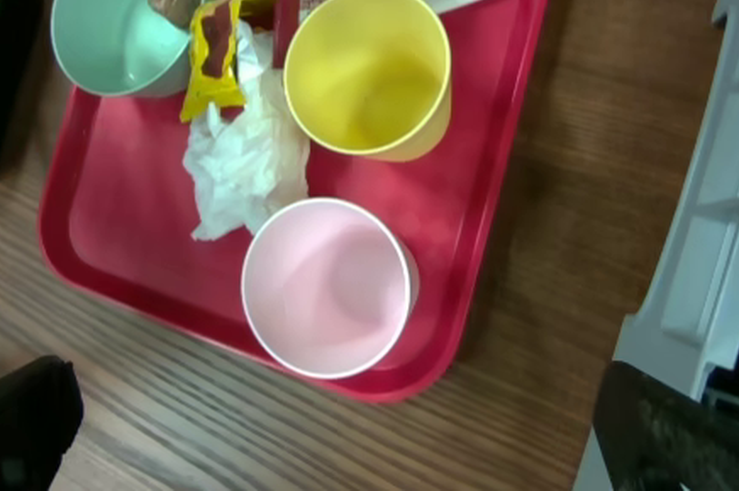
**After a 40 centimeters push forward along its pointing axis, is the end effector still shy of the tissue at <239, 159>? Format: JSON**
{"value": false}

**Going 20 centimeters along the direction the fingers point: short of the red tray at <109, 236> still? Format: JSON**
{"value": true}

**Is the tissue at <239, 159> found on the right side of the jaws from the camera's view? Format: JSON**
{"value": false}

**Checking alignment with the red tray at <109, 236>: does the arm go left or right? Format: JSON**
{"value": "left"}

